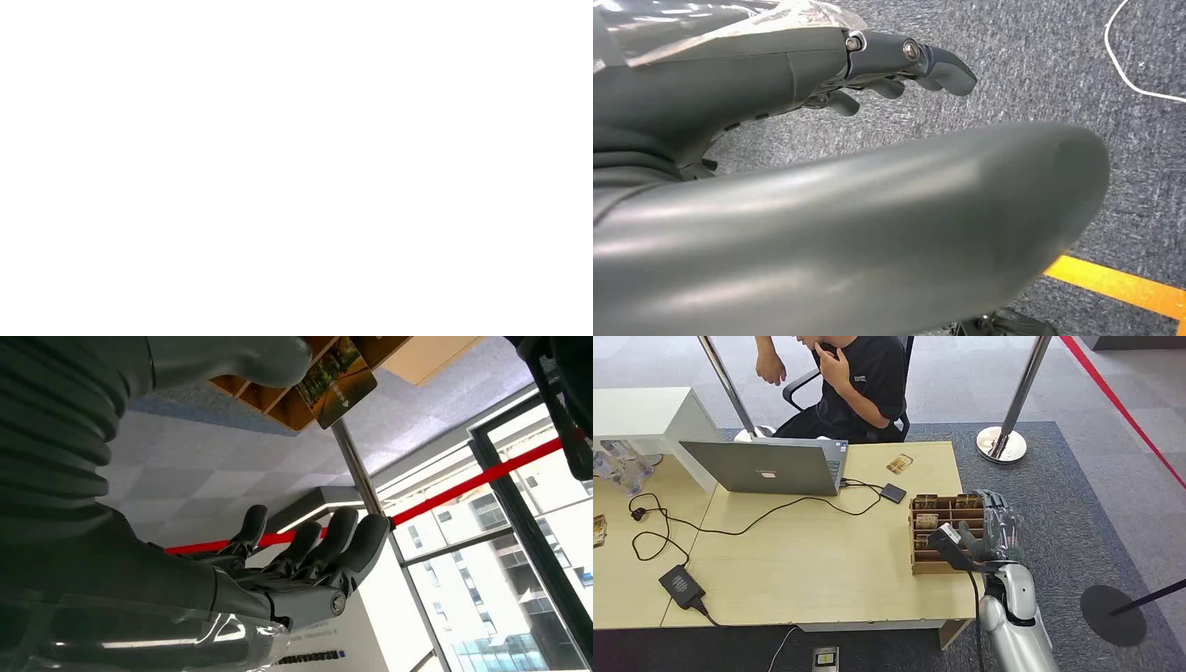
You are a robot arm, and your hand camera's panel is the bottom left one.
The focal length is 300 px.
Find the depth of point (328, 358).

0.205 m

